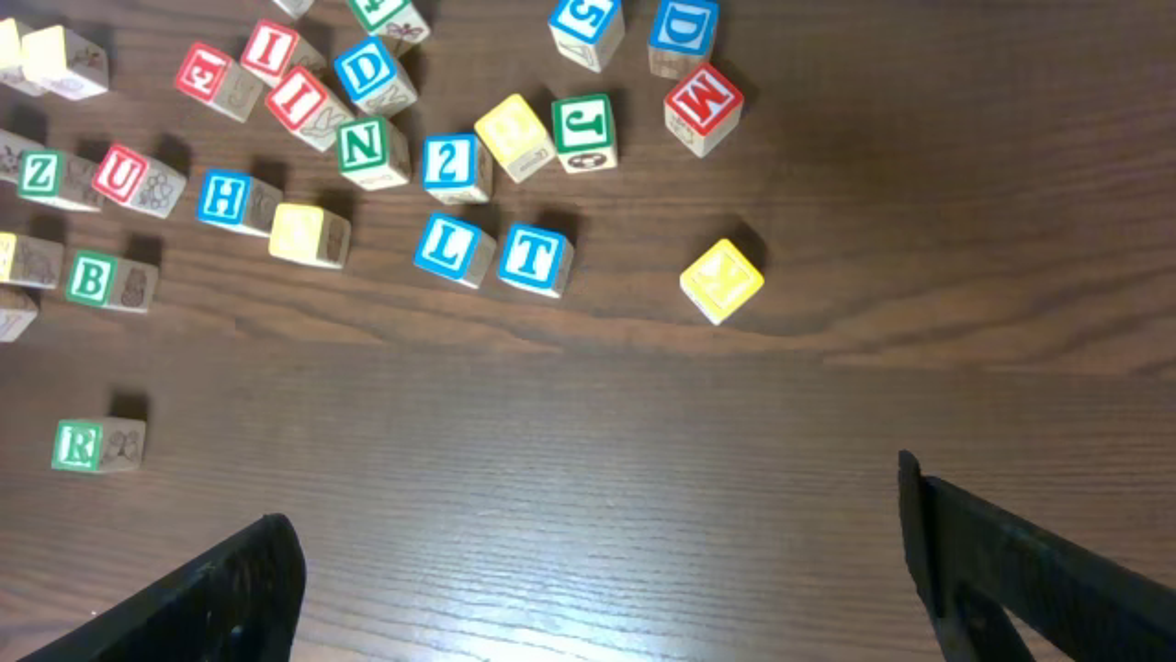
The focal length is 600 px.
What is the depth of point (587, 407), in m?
0.33
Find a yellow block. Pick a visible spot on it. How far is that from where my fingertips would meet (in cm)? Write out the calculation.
Where the fingertips would meet: pixel (581, 547), depth ≈ 9.5 cm
Yellow block: pixel (721, 278), depth ≈ 29.1 cm
Ahead = object depth - fingertip depth = 29.1 - 9.5 = 19.6 cm
Right of the fingertips ≈ 6.8 cm
Down from the fingertips ≈ -5.9 cm
Straight-line distance = √(ahead² + right² + down²) = √(19.6² + 6.8² + (-5.9)²) = 21.6 cm
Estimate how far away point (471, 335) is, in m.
0.34
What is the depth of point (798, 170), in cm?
31.9
